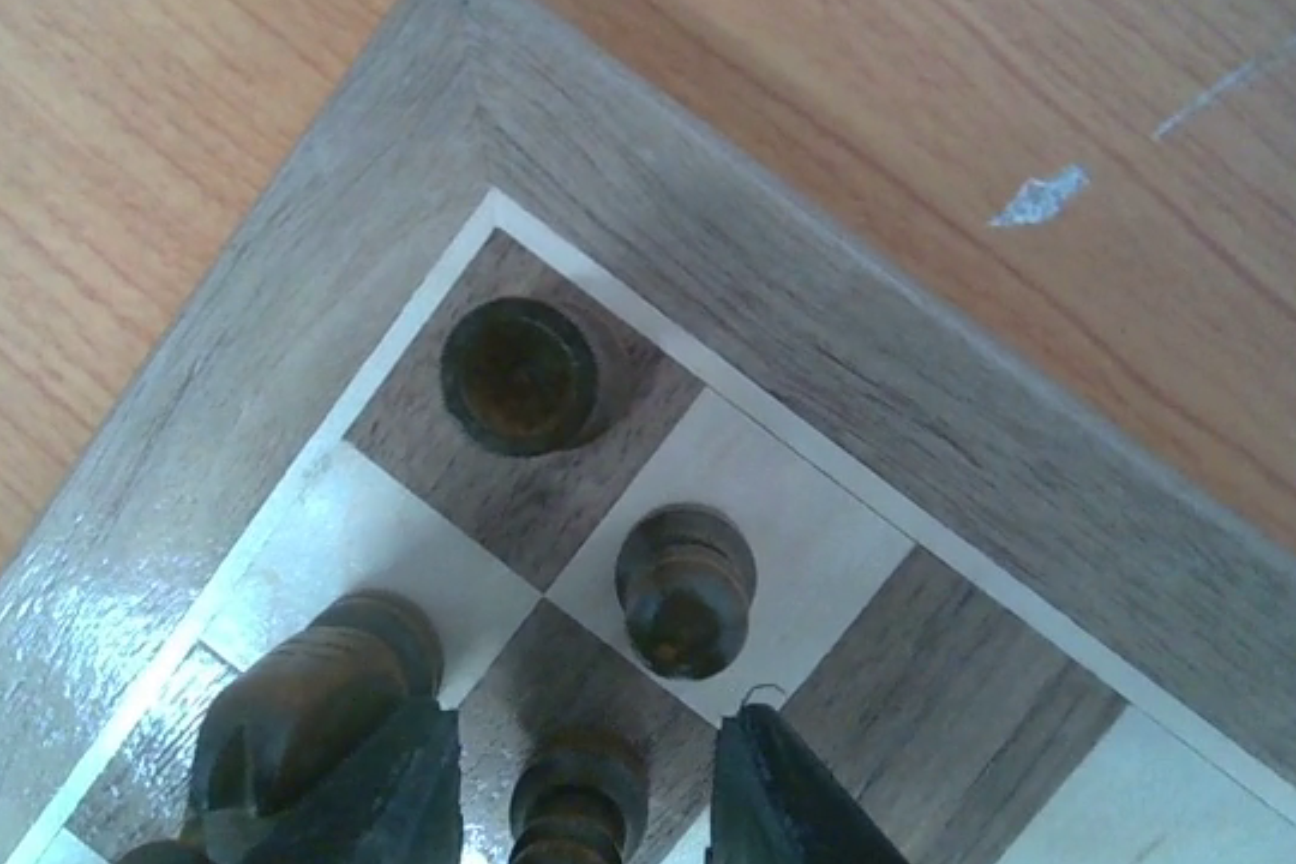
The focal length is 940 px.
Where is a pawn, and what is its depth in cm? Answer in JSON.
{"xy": [579, 800], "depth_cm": 10.1}
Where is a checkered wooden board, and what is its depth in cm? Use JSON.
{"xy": [1054, 793], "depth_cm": 10.5}
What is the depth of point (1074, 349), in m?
0.127
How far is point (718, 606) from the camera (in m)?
0.081
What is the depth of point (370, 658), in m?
0.091
